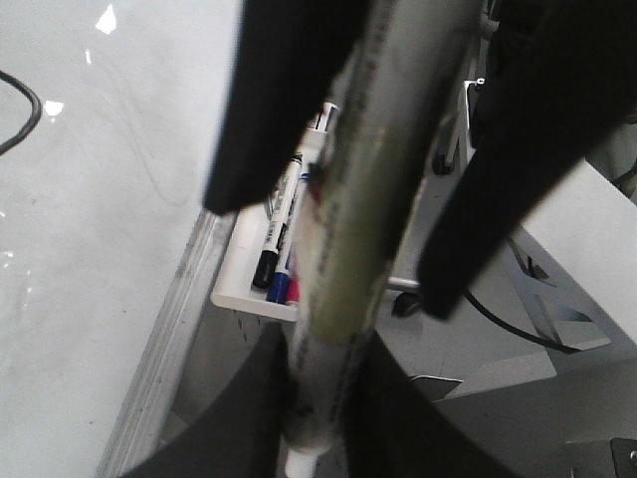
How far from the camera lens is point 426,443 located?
0.069 metres

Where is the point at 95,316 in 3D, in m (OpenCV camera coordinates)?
(-0.094, 0.041, 0.207)

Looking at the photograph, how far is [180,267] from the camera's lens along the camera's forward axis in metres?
0.244

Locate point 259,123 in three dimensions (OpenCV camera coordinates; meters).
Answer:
(-0.009, -0.014, 0.070)

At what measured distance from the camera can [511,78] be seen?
0.205 ft

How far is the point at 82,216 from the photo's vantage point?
0.704 feet

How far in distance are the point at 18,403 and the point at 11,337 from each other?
0.079 ft

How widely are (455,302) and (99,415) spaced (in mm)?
176

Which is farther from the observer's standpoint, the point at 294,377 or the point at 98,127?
the point at 98,127

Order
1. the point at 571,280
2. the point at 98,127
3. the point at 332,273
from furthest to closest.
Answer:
the point at 571,280, the point at 98,127, the point at 332,273

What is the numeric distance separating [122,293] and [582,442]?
1.549 feet

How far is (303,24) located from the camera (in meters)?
0.064

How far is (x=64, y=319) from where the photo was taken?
198mm

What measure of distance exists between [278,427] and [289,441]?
1.02 inches

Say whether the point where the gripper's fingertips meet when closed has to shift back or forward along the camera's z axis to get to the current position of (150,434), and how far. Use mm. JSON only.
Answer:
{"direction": "forward", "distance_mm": 91}

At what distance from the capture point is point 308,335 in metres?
0.090

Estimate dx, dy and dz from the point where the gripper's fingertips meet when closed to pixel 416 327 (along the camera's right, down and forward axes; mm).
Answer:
(235, 227, 1069)

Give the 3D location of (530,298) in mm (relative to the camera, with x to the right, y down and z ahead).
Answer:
(203, 76, 474)

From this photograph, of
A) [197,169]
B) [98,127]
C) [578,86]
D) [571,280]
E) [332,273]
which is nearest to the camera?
[578,86]

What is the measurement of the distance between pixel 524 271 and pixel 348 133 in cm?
43.6

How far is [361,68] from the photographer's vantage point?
2.51 inches

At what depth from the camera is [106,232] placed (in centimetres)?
22.1

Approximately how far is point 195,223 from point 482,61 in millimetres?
320

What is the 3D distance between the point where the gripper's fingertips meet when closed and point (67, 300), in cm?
13.2

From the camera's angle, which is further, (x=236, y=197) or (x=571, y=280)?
(x=571, y=280)

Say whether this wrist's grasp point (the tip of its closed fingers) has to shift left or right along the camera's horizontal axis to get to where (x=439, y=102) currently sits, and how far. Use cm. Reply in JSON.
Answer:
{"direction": "right", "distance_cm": 1.7}
